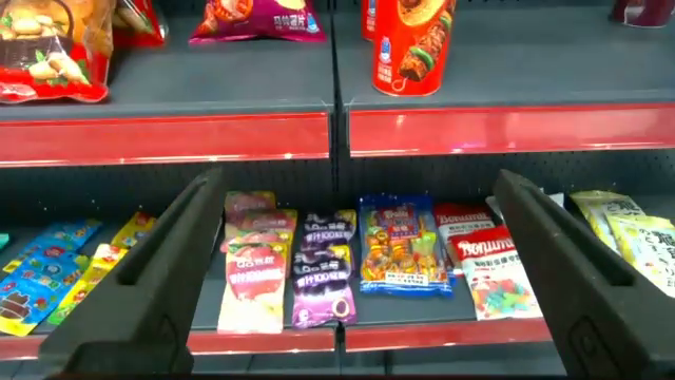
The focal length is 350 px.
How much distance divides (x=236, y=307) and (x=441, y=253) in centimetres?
38.3

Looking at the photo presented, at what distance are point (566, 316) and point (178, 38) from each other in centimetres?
50.5

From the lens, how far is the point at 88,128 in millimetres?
307

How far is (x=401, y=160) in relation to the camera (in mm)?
738

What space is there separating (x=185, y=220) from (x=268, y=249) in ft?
1.88

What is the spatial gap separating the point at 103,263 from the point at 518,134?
2.574ft

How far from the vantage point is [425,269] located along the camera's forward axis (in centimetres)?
61.7

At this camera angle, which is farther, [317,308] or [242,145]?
[317,308]

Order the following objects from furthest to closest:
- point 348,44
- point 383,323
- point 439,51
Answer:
point 383,323 → point 348,44 → point 439,51

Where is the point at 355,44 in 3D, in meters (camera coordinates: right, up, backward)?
(0.023, 0.179, -0.417)

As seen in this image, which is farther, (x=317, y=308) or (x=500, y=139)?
(x=317, y=308)

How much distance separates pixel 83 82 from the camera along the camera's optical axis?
313 mm

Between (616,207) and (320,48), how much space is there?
0.74 m

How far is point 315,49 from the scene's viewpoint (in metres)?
0.41

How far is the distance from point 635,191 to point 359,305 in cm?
73.5

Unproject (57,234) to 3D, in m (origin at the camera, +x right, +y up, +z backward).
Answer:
(-0.618, -0.091, -0.766)

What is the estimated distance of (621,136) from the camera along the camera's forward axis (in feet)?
1.00

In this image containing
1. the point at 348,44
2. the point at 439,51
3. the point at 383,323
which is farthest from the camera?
the point at 383,323

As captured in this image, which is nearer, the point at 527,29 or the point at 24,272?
the point at 527,29

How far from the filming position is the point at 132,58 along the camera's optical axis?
0.40 meters

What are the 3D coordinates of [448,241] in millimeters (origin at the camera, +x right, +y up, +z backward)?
(215, -90, -665)

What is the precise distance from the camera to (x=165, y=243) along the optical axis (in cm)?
9.0

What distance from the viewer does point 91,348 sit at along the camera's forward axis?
0.06 m
